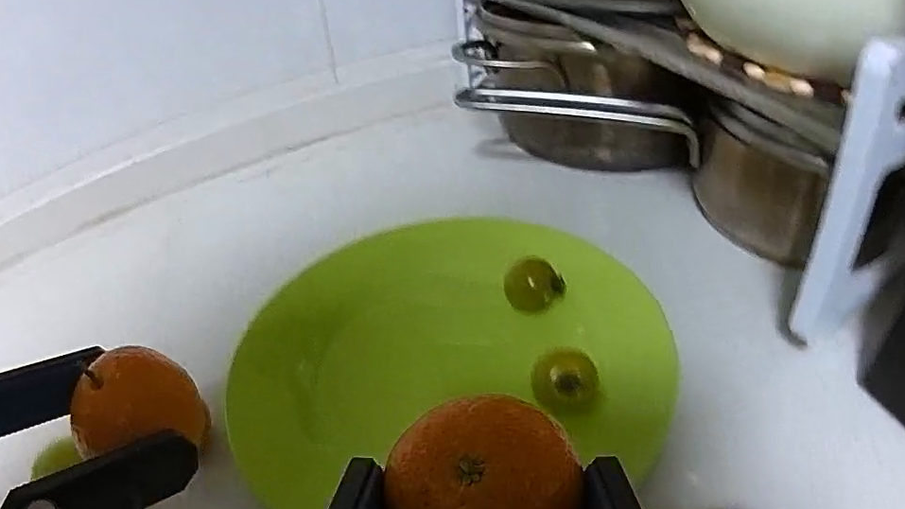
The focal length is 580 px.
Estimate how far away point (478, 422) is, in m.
0.112
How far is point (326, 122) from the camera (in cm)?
50.5
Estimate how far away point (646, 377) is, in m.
0.262
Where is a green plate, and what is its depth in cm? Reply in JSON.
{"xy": [404, 319], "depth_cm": 32.1}
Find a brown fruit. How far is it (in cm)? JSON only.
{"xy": [482, 482], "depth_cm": 10.4}
